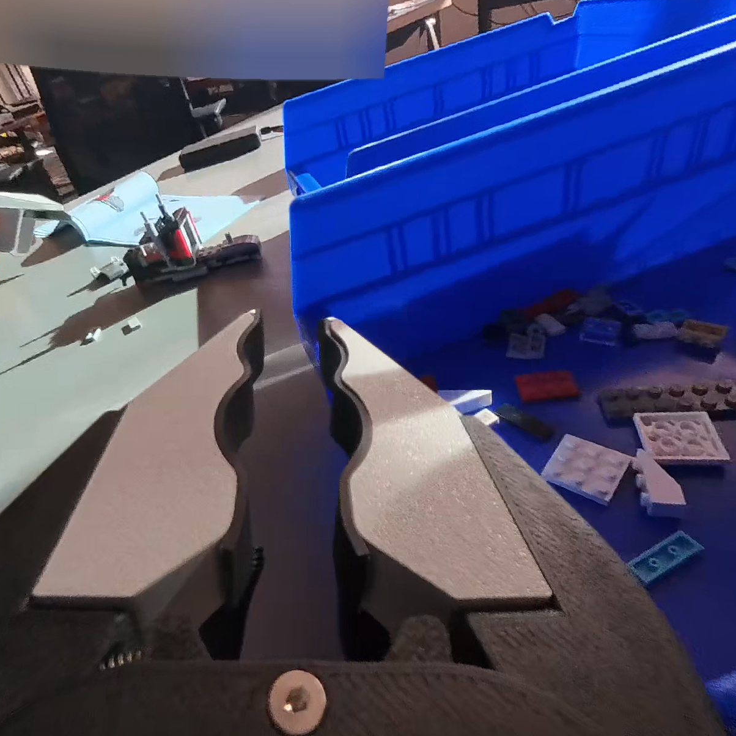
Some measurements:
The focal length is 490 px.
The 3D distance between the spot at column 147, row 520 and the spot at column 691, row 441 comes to 20 centimetres.
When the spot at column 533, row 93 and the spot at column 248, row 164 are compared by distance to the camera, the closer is the spot at column 533, row 93.
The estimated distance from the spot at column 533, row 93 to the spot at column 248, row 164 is 50 centimetres.
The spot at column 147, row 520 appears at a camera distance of 7 centimetres.
